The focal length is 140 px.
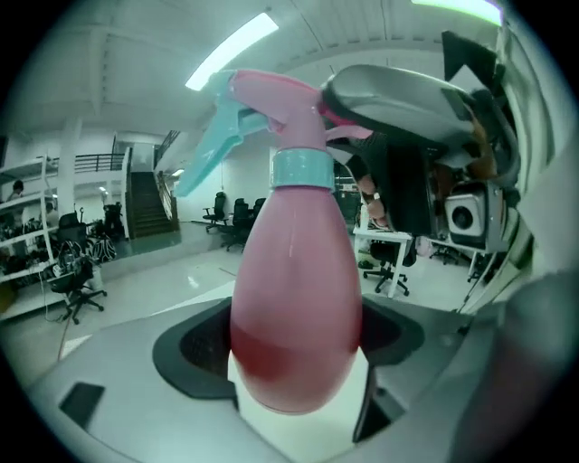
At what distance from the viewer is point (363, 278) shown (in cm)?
178.8

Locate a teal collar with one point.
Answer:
[303,168]
